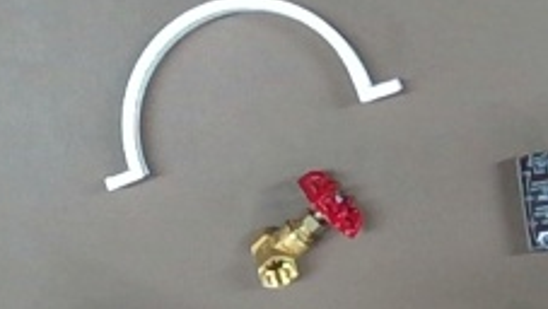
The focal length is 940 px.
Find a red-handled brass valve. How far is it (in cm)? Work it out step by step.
Pixel: (283, 245)
Edge pixels: (254, 260), (344, 195)
Apparent span = √((344 - 254)² + (260 - 195)²) = 111 px
Physical span ≈ 7.4 cm
Depth = focal length · physical span / apparent span = 940 · 7.4 / 111 = 62.7 cm
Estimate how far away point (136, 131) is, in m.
0.609
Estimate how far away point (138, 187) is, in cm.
62.7
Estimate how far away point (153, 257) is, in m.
0.632
